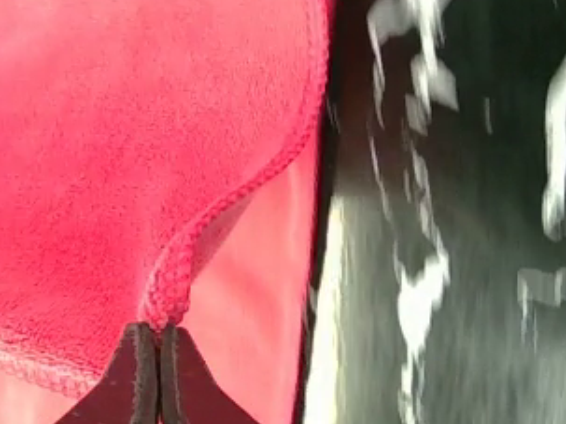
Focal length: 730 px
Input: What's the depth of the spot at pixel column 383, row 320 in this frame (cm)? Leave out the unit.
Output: 24.9
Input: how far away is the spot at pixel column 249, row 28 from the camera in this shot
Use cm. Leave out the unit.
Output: 22.4
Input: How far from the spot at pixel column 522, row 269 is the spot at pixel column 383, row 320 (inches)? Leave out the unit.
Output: 1.8
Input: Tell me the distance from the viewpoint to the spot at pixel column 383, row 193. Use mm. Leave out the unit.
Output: 241
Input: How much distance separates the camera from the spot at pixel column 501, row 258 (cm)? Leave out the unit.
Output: 22.9
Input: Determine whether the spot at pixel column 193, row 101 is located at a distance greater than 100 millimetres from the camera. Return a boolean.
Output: True
